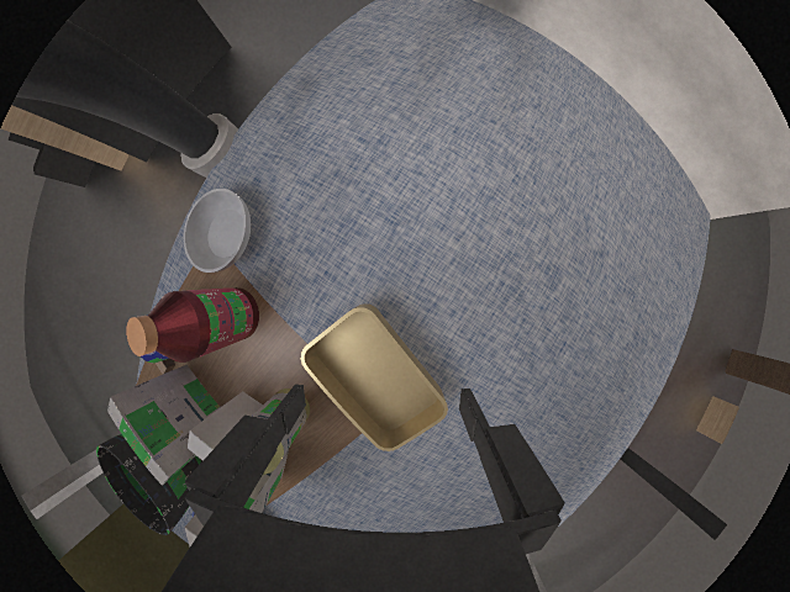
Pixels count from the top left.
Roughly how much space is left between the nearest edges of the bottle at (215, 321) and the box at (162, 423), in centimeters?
9.8
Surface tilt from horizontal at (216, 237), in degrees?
0
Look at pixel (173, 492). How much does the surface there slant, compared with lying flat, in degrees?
86
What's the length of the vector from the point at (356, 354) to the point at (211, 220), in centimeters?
25.3
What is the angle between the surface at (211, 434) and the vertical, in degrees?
0
